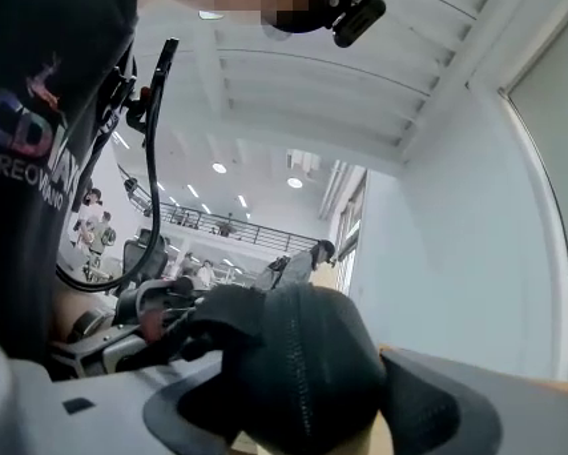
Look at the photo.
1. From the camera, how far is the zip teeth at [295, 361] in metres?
0.07
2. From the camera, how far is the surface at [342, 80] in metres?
1.44
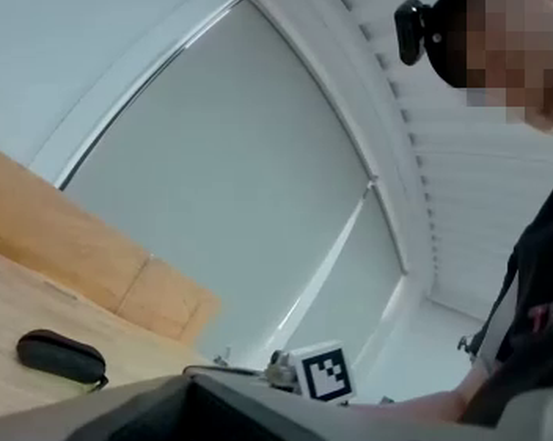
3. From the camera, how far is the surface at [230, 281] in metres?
1.27
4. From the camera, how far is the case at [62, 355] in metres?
0.22
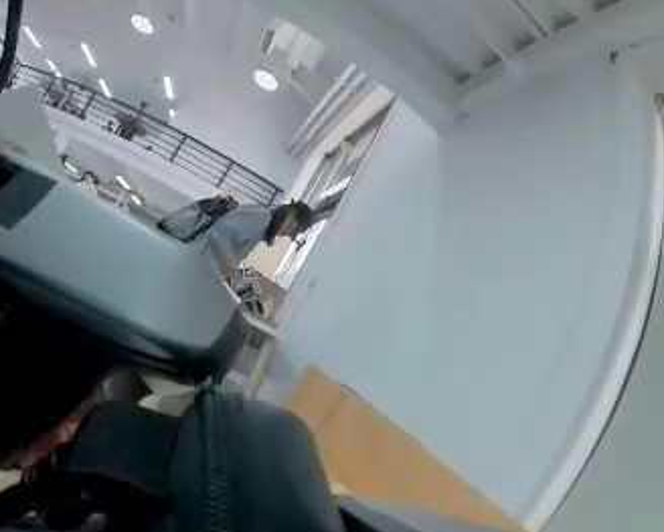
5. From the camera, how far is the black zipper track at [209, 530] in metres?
0.05
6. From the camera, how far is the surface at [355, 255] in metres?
2.08
